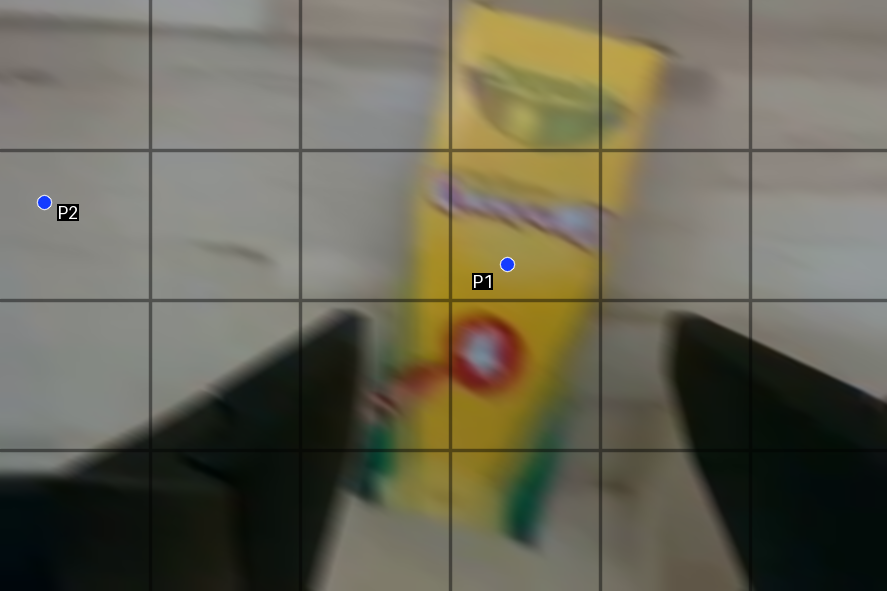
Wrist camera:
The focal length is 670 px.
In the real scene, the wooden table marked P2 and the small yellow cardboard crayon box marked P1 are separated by 3.8 inches, point to point.
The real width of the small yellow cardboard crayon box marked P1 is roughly 1.4 inches.
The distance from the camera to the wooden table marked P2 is 5.4 inches.
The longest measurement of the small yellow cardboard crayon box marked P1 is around 3.7 inches.
